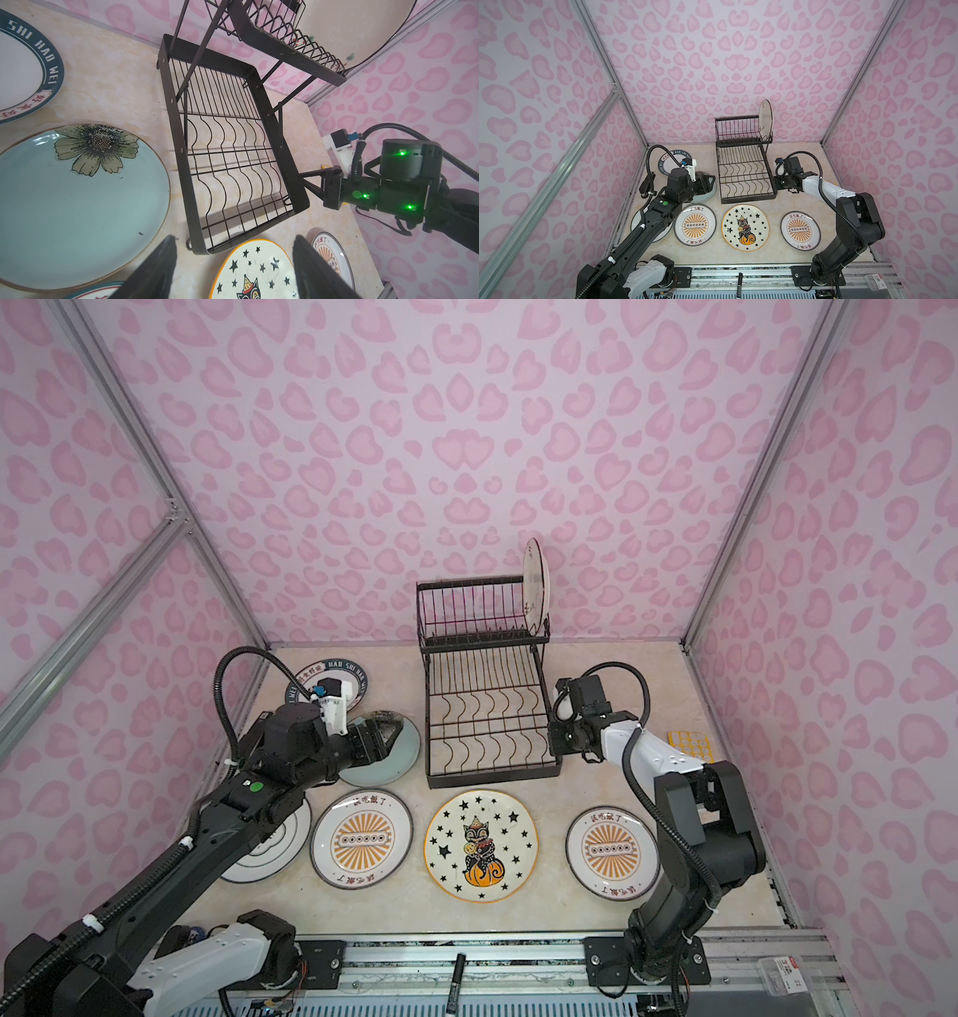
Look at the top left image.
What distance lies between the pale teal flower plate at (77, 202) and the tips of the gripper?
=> about 252 millimetres
